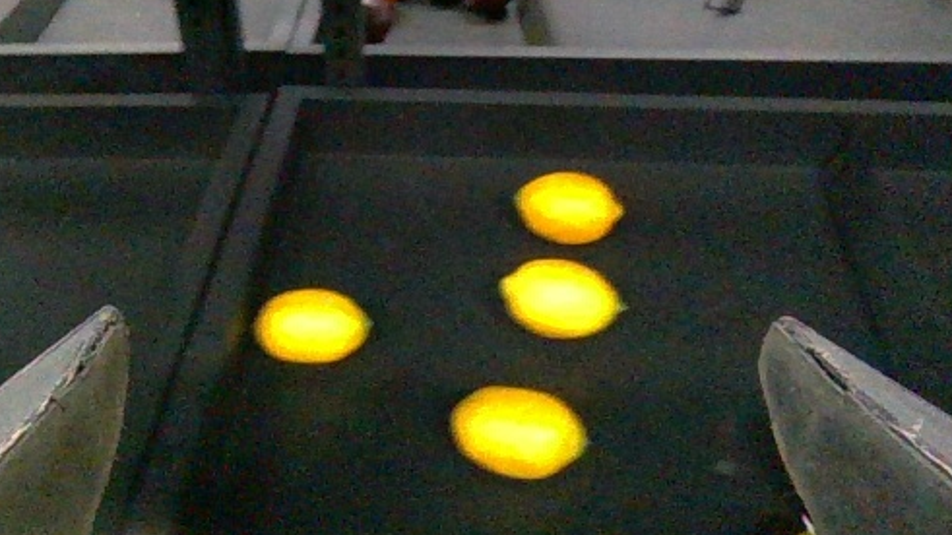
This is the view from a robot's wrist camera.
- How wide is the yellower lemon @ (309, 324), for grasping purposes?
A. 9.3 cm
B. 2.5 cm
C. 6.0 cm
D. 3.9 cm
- C.
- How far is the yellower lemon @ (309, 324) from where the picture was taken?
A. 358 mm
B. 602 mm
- B.
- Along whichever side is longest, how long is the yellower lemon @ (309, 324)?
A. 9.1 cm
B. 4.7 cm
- A.
